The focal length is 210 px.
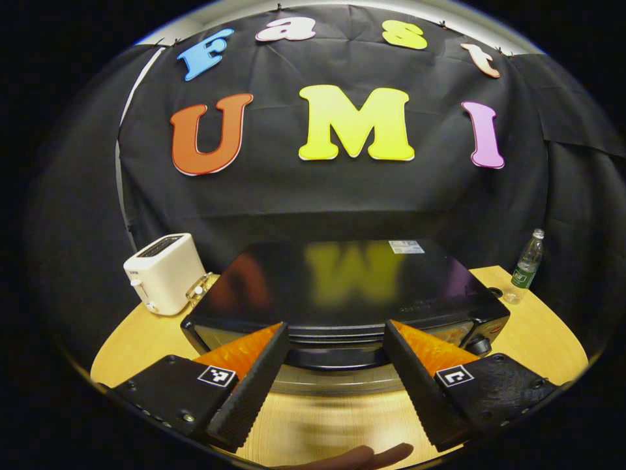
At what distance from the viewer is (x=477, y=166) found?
468 mm

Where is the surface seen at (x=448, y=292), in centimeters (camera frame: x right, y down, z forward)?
(12.6, 6.2, 16.0)

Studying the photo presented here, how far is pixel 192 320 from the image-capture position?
148 millimetres

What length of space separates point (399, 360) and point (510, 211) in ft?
2.567

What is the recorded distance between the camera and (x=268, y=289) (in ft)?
0.641

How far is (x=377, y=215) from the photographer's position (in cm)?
54.5

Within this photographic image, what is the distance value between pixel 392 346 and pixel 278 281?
0.135 metres

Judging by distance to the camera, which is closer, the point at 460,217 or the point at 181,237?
the point at 181,237

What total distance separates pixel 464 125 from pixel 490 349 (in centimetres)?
67.6

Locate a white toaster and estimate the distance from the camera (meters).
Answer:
(165, 273), 0.355 meters

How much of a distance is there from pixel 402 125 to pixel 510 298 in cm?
58.7

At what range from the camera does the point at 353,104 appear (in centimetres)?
46.1

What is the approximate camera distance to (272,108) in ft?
1.549

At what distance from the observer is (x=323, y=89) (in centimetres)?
44.8

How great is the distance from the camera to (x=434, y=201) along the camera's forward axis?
0.522 metres

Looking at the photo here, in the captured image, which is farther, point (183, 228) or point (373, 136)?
point (183, 228)

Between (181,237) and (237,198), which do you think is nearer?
(181,237)

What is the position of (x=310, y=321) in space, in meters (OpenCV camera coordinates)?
(-0.004, 0.075, 0.148)
